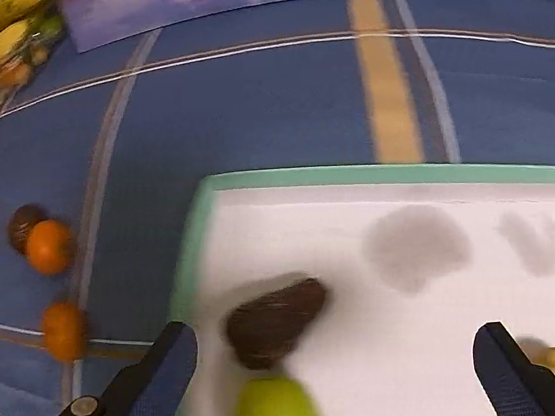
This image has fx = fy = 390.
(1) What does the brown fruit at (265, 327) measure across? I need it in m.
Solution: My estimate is 0.03 m.
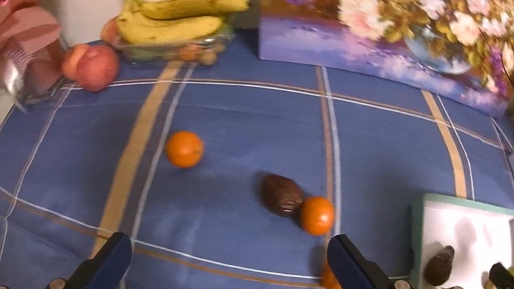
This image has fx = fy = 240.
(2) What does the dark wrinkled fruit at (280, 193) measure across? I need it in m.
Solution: My estimate is 0.04 m.
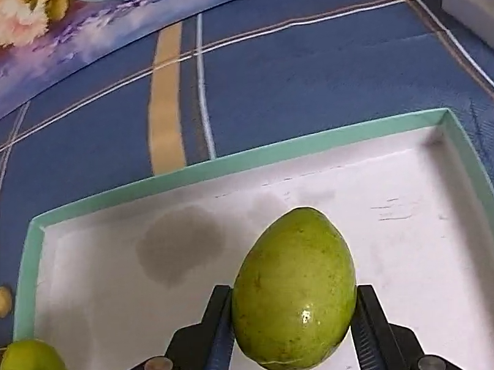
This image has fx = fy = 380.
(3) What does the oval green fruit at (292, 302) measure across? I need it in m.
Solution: My estimate is 0.03 m.
